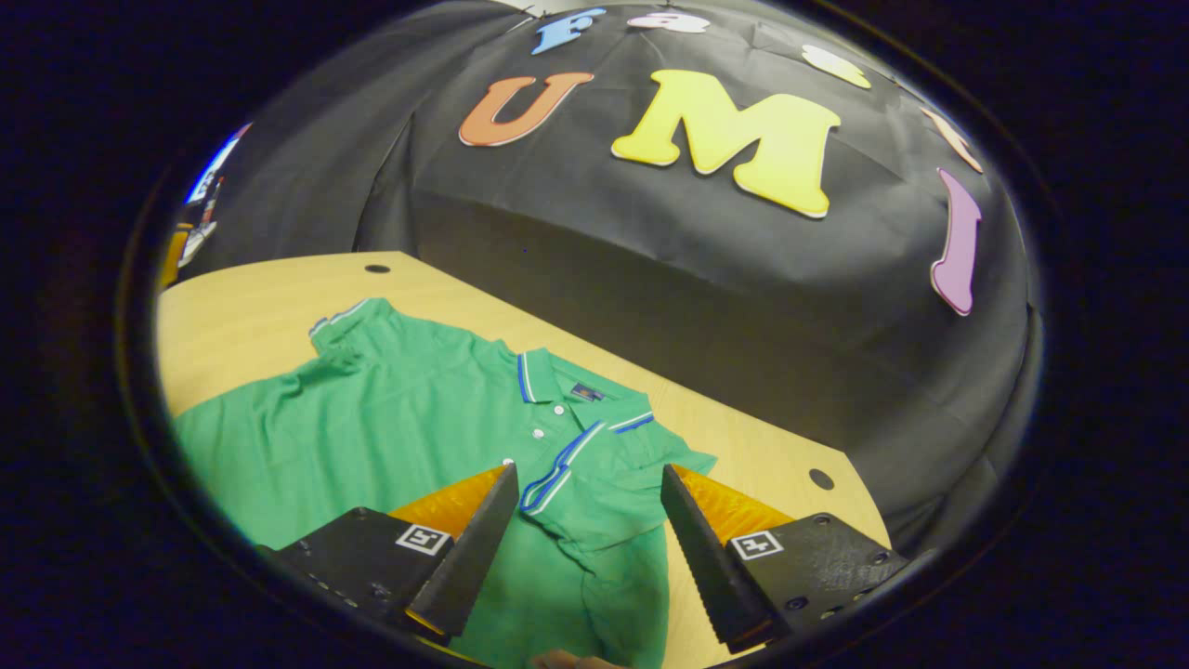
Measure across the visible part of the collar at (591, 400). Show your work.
Real size ≈ 15.5 cm
Endpoints: (516, 366), (643, 424)
Size in the image = sqrt((643 - 516)^2 + (424 - 366)^2) = 140 px
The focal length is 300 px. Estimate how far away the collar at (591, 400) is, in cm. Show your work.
Depth = focal length * real size / size in the image = 300 * 15.5 / 140 = 33.2 cm
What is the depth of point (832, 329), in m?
0.337
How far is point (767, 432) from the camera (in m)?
0.399
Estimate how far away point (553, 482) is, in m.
0.183
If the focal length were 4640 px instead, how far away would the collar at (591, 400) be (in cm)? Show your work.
Depth = focal length * real size / size in the image = 4640 * 15.5 / 140 = 513.7 cm
